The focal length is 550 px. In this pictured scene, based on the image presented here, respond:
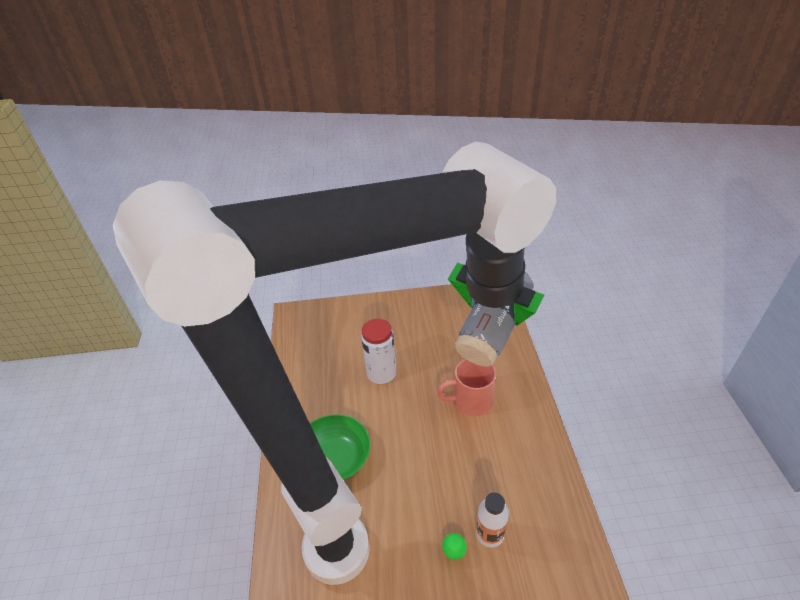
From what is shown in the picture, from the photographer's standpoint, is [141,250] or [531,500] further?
[531,500]

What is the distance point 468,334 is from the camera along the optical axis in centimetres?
74.1

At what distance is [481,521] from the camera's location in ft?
2.83

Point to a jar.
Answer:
(379, 351)

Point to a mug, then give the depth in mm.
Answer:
[470,396], 1045 mm

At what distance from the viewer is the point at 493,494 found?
0.85 m

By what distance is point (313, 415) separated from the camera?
1.11 metres

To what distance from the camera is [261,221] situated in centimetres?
43.3

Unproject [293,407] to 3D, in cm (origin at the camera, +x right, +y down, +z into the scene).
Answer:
(-11.4, 11.5, 58.9)

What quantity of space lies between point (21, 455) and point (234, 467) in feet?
2.49

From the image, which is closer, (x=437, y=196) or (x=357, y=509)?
(x=437, y=196)

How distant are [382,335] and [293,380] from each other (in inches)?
9.69

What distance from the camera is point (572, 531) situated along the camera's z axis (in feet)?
3.01

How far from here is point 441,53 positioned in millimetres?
3291

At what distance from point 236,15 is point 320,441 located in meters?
3.14

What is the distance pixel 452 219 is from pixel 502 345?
28.6 centimetres

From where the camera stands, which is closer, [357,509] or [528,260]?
[357,509]

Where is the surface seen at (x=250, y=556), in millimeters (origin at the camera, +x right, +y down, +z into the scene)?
(-437, 750, 1604)

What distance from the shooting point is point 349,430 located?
3.476ft
